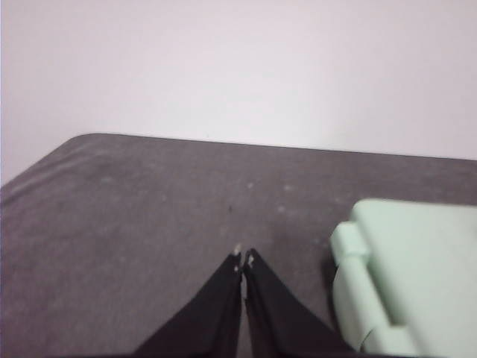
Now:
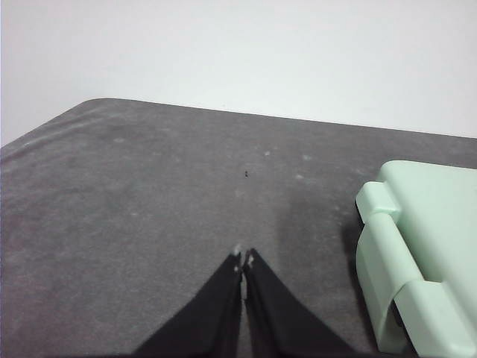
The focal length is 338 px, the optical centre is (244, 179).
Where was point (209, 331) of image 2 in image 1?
on the gripper
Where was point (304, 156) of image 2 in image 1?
[286, 187]
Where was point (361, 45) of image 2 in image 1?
[336, 76]
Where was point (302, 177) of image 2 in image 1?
[284, 210]
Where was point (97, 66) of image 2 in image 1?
[83, 103]
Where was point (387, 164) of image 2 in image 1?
[358, 205]
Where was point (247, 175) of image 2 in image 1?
[231, 210]
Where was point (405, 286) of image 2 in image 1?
[372, 332]
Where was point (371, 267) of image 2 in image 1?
[344, 309]
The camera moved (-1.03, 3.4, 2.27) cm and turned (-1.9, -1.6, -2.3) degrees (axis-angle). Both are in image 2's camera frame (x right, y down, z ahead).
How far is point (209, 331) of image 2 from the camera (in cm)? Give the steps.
Match in image 1: it moves with the camera, so can't triangulate
Depth ≈ 7.3 cm
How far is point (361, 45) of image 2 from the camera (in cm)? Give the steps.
Match in image 1: (336, 76)
Lens distortion: small
With the camera's turn undone = (336, 76) rotated by (1.9, 1.6, 2.3) degrees = (352, 67)
Shift in y = 67 - 45 = 22 px
Pixels from centre = 67 - 179 = -112 px
Depth = (focal length × move down - pixels from centre × move ahead) / shift = (338 × 3.4 - (-112) × 2.27) / 22 = (1149.2 - (-254.24)) / 22 = 1403.44 / 22 = 63.8 cm
